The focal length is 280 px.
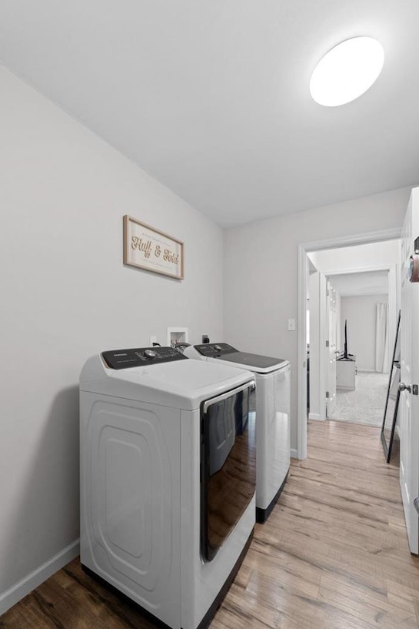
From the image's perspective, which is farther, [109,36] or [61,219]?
[61,219]

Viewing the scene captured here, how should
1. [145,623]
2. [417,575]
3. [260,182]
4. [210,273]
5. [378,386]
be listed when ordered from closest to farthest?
[145,623] < [417,575] < [260,182] < [210,273] < [378,386]

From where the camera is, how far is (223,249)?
10.6 feet

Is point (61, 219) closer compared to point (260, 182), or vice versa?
point (61, 219)

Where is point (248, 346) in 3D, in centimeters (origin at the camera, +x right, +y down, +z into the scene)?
(42, 36, 299)

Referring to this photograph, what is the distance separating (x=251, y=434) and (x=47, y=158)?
1743 mm

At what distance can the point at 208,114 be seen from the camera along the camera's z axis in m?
1.60

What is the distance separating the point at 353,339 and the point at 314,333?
19.2 feet

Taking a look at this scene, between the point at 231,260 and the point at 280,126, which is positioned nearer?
the point at 280,126

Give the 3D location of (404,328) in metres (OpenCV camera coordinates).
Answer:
(1.30, 0.10, 1.85)

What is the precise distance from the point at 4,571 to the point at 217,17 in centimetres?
242

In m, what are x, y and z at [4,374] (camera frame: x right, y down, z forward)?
(-0.90, 0.27, 1.21)

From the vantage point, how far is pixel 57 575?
4.35ft

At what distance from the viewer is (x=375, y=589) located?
123 centimetres

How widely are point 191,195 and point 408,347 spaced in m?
2.01

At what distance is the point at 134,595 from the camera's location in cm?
111

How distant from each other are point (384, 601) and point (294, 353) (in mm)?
1792

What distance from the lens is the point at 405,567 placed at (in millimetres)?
1350

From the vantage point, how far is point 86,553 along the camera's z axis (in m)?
1.30

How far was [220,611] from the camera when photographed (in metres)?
1.12

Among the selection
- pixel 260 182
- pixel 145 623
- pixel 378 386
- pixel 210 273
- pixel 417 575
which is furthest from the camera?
pixel 378 386

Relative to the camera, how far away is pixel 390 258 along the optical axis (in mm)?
4086

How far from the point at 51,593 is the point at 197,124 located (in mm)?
2517
